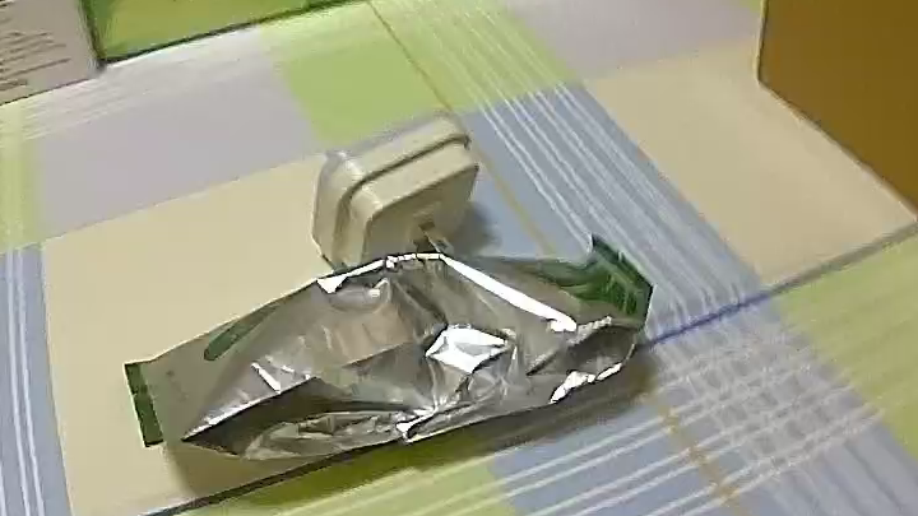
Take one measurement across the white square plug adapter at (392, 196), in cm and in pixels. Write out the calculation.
Real size ≈ 6.9 cm
Opposite edges: (311, 222), (479, 170)
Apparent size = √((479 − 311)² + (222 − 170)²) = 176 px
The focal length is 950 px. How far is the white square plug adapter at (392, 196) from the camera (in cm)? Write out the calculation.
Depth = focal length × real size ÷ apparent size = 950 × 6.9 ÷ 176 = 37.2 cm
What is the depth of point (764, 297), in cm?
36.3
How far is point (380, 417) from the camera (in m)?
0.317
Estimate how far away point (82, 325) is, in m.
0.393
